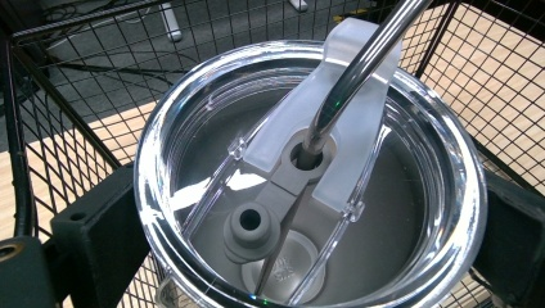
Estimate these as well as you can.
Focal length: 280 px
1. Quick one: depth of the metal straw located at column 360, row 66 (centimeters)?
roughly 6.9 cm
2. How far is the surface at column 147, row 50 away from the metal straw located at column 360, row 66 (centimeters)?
roughly 157.8 cm
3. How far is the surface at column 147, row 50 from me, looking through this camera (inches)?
roughly 55.5 in
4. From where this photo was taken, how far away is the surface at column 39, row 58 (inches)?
roughly 48.5 in
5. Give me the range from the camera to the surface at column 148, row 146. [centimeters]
roughly 8.6 cm
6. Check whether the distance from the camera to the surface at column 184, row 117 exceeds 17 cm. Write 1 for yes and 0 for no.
0
